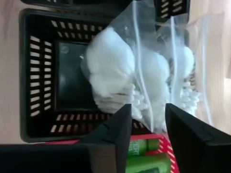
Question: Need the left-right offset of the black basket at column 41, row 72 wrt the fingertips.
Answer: left 104 mm

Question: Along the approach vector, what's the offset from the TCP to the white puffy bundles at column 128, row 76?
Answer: 33 mm

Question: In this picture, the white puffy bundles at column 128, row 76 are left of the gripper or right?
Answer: left

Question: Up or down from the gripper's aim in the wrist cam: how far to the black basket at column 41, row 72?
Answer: up 14 mm

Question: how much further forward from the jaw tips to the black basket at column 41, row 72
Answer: 53 mm

